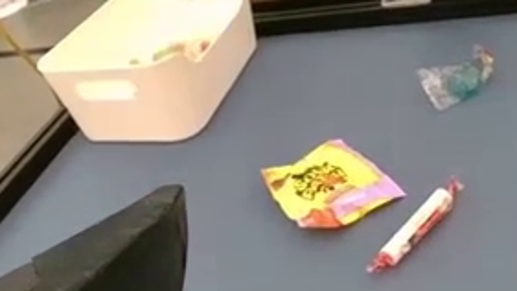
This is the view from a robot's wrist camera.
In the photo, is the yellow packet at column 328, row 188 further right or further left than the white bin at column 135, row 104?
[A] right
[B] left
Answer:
[A]
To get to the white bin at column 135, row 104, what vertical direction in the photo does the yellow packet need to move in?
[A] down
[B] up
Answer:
[B]
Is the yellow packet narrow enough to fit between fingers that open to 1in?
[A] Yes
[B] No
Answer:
[B]
